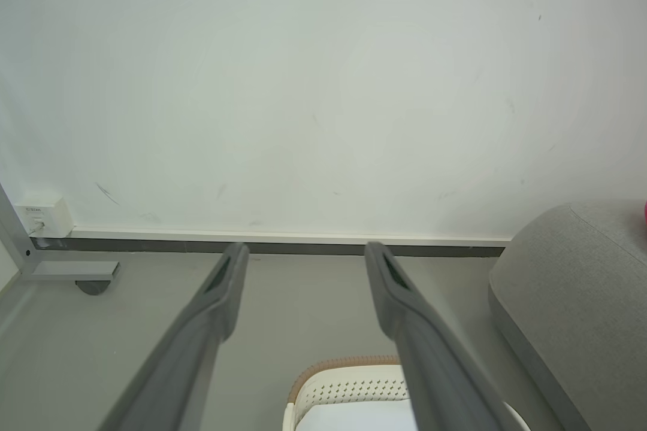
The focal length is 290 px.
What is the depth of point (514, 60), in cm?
57.9
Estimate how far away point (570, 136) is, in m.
0.69
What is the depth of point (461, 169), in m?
0.72
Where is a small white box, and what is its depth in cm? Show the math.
Location: (42, 208)
Edge pixels: (35, 194), (54, 237)
Size in the image = √((54 - 35)² + (237 - 194)²) = 47 px
True size ≈ 10.8 cm
Depth = focal length · true size / size in the image = 290 · 10.8 / 47 = 66.6 cm
